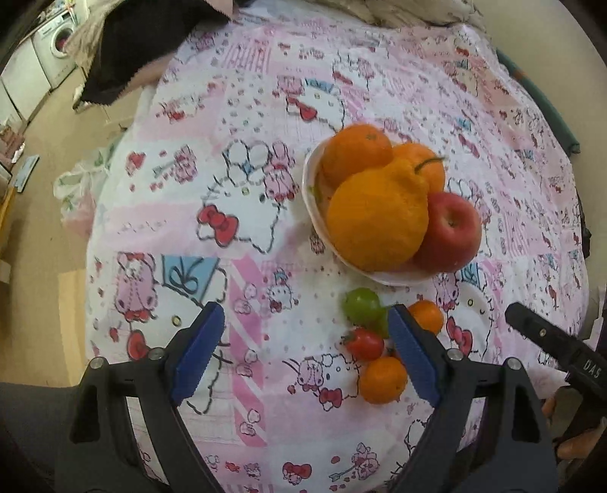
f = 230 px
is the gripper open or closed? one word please open
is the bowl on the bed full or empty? the bowl is full of fruit.
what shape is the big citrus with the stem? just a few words rounded, narrowing toward the stem
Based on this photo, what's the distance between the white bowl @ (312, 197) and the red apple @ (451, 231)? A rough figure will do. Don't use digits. fourteen centimetres
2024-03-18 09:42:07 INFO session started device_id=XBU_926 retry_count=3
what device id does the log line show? the device id is XBU_926.
